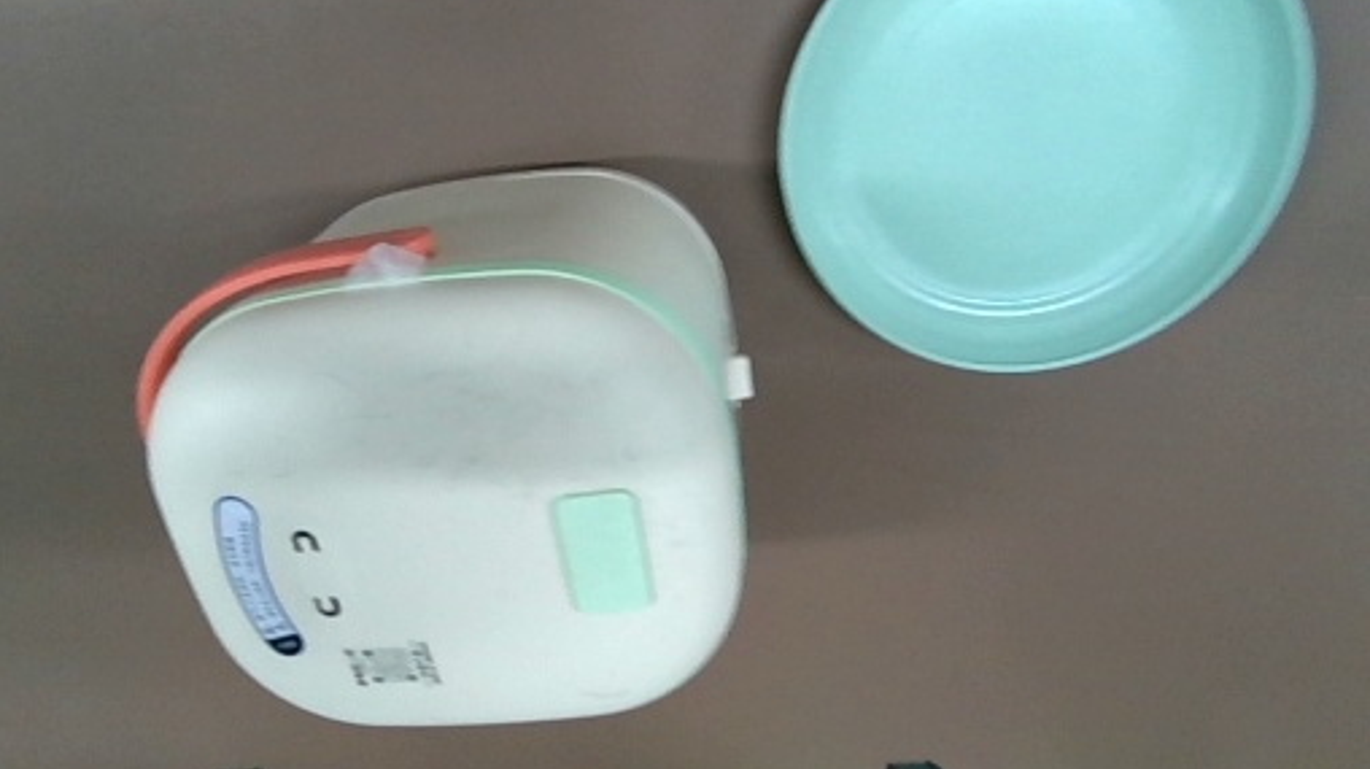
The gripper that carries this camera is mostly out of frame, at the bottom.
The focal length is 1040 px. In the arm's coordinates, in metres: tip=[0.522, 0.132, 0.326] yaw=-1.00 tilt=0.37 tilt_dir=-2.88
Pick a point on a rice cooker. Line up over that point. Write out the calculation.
Rice cooker: pixel (457, 468)
Where the gripper would land: (719, 165)
Offset right in the image ≈ -0.067 m
Offset up in the image ≈ -0.041 m
Image right, in the arm's axes = (cos(yaw), sin(yaw)) = (cos(-1.00), sin(-1.00)) = (0.540, -0.841)
Image up, in the arm's axes = (-sin(yaw), cos(yaw)) = (0.841, 0.540)
Move = offset right × image right + offset up × image up = -0.067 × (0.540, -0.841) + (-0.041) × (0.841, 0.540) = (-0.071, 0.034) m
Goal = tip + move = (0.522, 0.132) + (-0.071, 0.034) = (0.451, 0.166) m
Distance to move = √((-0.071)² + 0.034²) = 0.079 m
Lined up to begin with (within 0.02 m)? 0.079 ≥ 0.02, so no
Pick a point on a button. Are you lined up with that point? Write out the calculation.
Button: pixel (610, 551)
Where the gripper would land: (719, 165)
Offset right in the image ≈ -0.022 m
Offset up in the image ≈ -0.069 m
Image right, in the arm's axes = (cos(yaw), sin(yaw)) = (cos(-1.00), sin(-1.00)) = (0.540, -0.841)
Image up, in the arm's axes = (-sin(yaw), cos(yaw)) = (0.841, 0.540)
Move = offset right × image right + offset up × image up = -0.022 × (0.540, -0.841) + (-0.069) × (0.841, 0.540) = (-0.070, -0.019) m
Goal = tip + move = (0.522, 0.132) + (-0.070, -0.019) = (0.452, 0.113) m
Distance to move = √((-0.070)² + (-0.019)²) = 0.073 m
Lined up (within 0.02 m)? 0.073 ≥ 0.02, so no
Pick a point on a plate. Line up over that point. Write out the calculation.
Plate: pixel (1045, 114)
Where the gripper would land: (719, 165)
Offset right in the image ≈ 0.132 m
Offset up in the image ≈ 0.024 m
Image right, in the arm's axes = (cos(yaw), sin(yaw)) = (cos(-1.00), sin(-1.00)) = (0.540, -0.841)
Image up, in the arm's axes = (-sin(yaw), cos(yaw)) = (0.841, 0.540)
Move = offset right × image right + offset up × image up = 0.132 × (0.540, -0.841) + 0.024 × (0.841, 0.540) = (0.091, -0.098) m
Goal = tip + move = (0.522, 0.132) + (0.091, -0.098) = (0.613, 0.034) m
Distance to move = √(0.091² + (-0.098)²) = 0.134 m
Lined up to begin with (within 0.02 m)? 0.134 ≥ 0.02, so no
